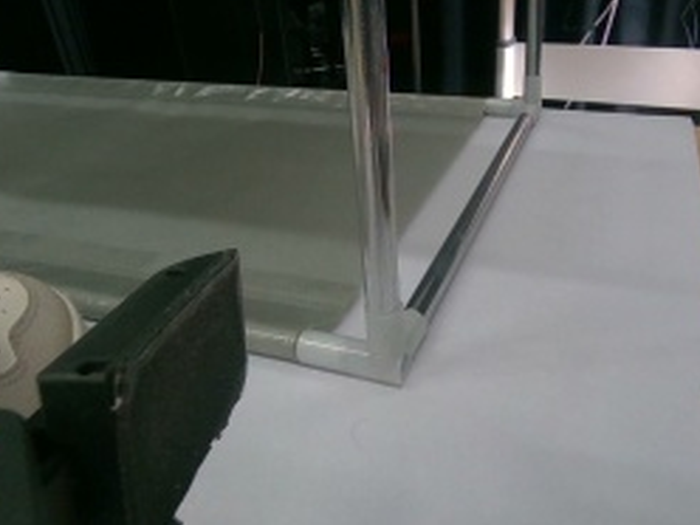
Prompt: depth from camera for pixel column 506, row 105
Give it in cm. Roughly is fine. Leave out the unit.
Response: 40

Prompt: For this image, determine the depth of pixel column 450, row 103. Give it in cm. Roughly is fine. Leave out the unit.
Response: 43

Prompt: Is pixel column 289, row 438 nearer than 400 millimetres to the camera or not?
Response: Yes.

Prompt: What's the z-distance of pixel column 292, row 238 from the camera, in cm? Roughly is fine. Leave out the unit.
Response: 28

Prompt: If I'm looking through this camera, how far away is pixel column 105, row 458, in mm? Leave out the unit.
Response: 64

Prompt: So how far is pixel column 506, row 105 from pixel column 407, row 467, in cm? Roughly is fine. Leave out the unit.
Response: 30

